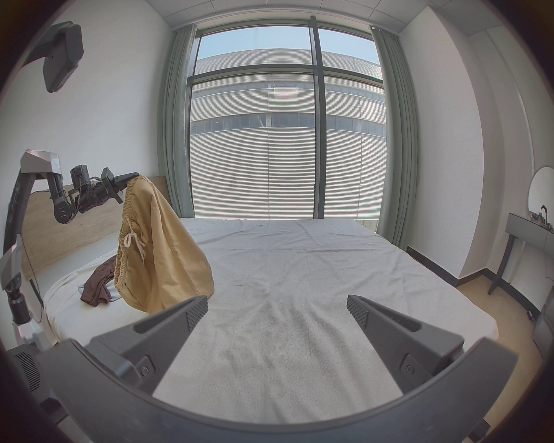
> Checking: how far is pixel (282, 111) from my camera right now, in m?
Roughly 1.358 metres from the viewpoint.
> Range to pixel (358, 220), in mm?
Approximately 1511 millimetres.
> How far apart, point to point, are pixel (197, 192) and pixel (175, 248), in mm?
About 1337 millimetres, straight-line.
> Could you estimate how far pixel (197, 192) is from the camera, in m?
I'd estimate 1.549 metres.
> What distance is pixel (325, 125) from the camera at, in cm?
I'd estimate 127.2 centimetres.
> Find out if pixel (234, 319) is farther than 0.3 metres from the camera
Yes.
